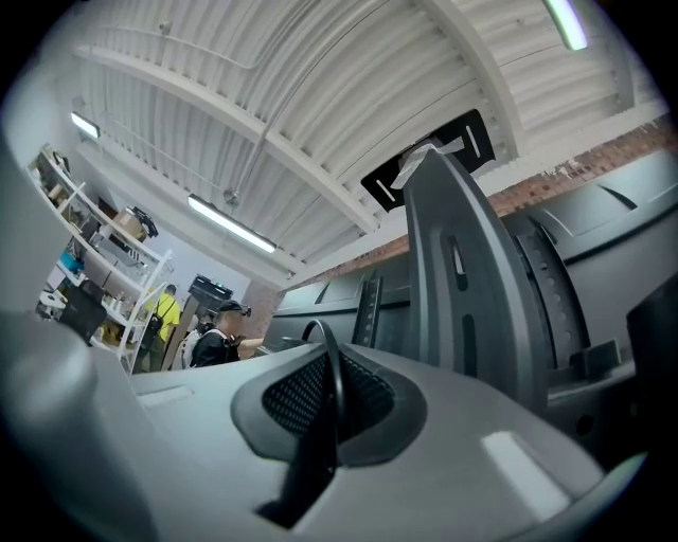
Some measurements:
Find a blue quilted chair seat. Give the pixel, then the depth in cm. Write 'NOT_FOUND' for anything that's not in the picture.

NOT_FOUND

